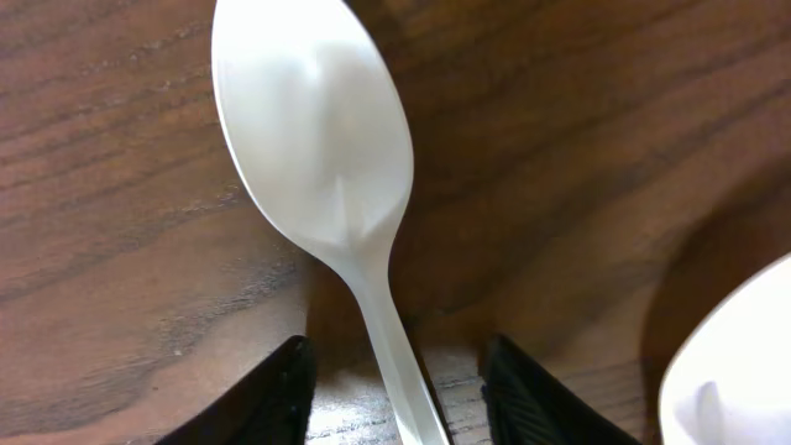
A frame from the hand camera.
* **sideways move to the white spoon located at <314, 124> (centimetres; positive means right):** -1.7
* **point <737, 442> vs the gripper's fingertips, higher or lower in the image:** lower
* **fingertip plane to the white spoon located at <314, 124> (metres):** 0.017
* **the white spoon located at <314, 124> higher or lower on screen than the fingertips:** higher
